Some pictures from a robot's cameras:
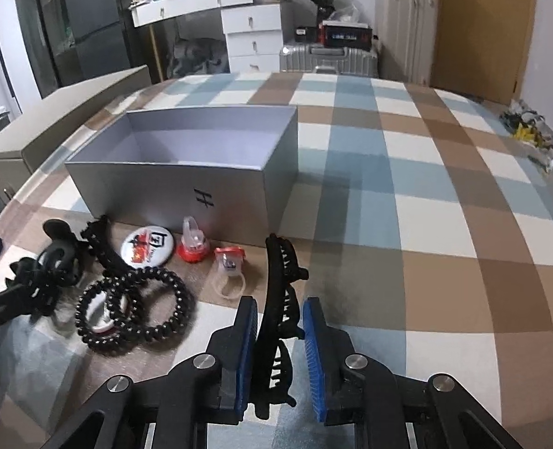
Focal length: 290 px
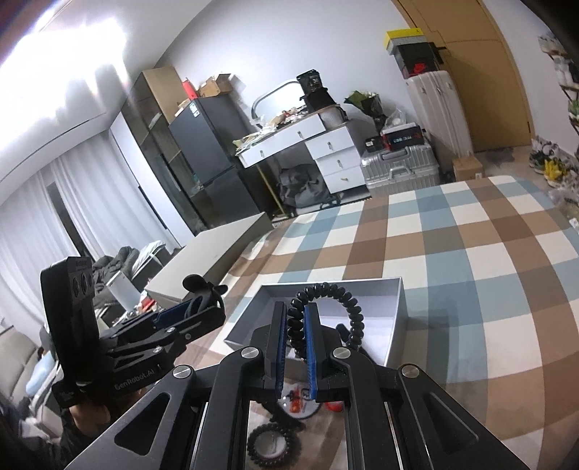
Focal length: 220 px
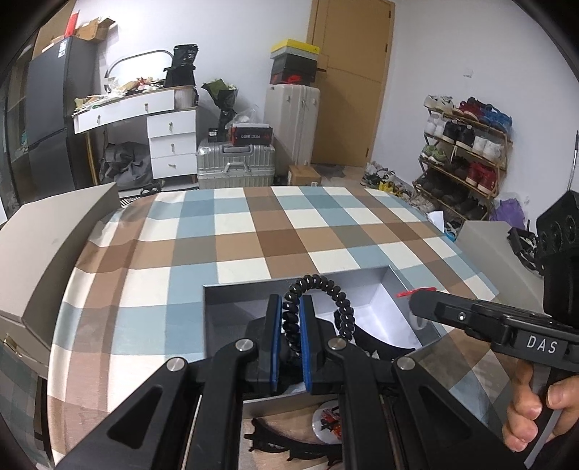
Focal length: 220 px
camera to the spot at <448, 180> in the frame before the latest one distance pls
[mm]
1150 mm
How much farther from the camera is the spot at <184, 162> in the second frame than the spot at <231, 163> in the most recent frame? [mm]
943 mm
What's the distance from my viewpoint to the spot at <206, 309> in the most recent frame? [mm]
160 mm
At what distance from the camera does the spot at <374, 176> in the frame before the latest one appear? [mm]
1260 mm
